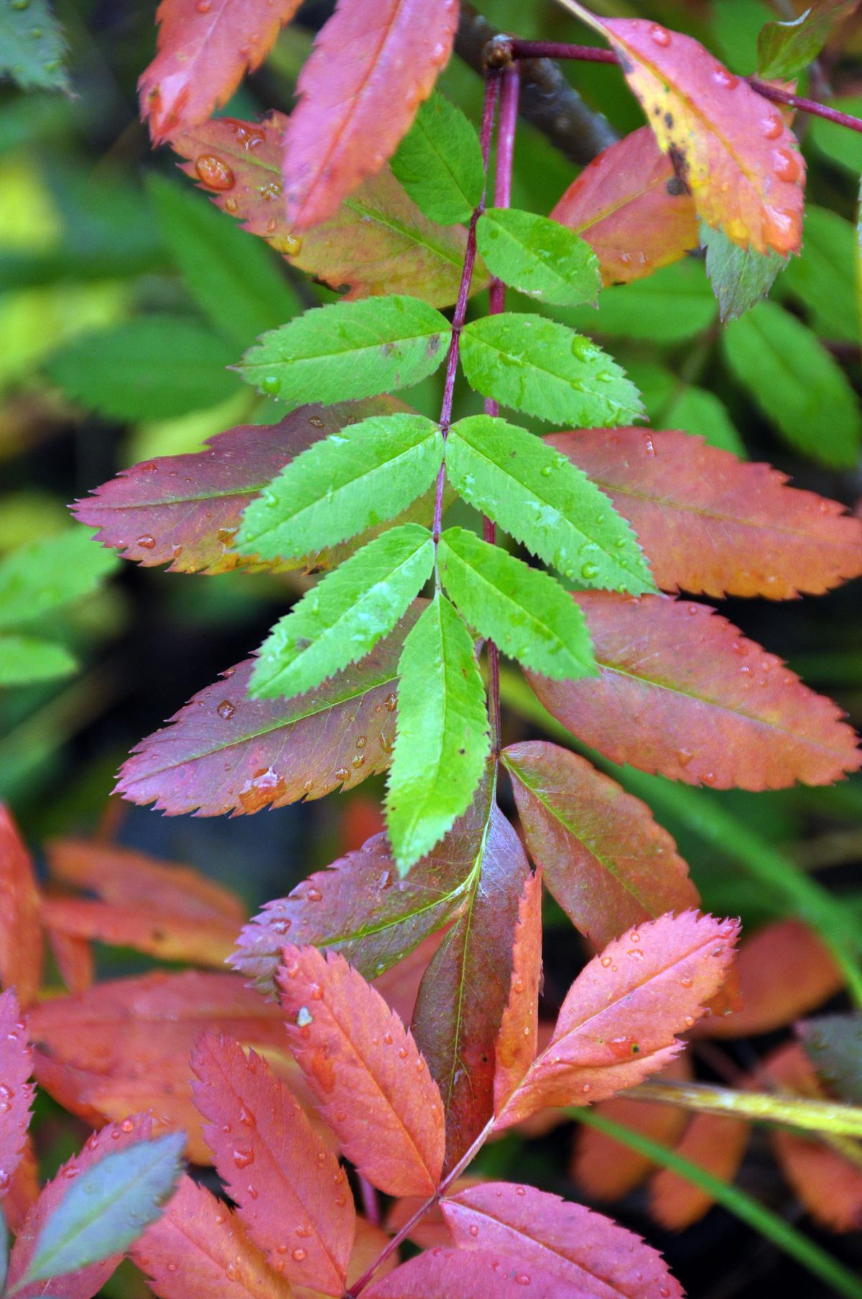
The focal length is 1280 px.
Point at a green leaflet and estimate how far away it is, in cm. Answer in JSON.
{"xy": [434, 733], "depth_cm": 15.4}
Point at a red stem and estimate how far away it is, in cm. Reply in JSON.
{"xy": [498, 307], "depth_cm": 18.3}
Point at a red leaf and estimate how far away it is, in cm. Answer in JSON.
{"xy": [473, 980], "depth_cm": 16.9}
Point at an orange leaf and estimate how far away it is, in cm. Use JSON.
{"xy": [340, 241], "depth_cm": 17.4}
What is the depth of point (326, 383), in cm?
16.7
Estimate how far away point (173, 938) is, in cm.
23.9
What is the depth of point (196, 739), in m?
0.16
